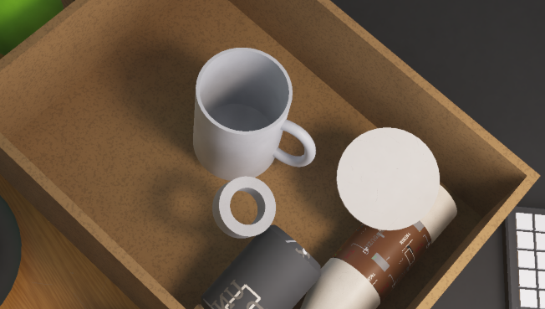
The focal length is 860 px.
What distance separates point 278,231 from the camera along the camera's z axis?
2.409 ft

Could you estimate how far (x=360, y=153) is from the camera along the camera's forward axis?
77.4cm

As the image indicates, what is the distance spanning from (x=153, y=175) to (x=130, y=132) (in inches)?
1.95

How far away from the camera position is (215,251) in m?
0.804

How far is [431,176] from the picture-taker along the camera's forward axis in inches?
30.37

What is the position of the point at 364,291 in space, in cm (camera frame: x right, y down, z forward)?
(8.0, 11.9, 74.6)

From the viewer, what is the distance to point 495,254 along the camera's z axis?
2.743ft

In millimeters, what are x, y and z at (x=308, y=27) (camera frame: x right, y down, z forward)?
(34, -123, 829)

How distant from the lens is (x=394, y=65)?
0.767m

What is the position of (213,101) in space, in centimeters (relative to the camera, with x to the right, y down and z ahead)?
(-5.7, -5.1, 83.7)

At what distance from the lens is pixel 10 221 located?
2.548ft

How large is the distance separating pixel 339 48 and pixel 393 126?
9.6cm

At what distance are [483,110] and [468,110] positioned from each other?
0.016 meters

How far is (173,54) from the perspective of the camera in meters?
0.877

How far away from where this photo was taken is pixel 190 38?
0.886 m
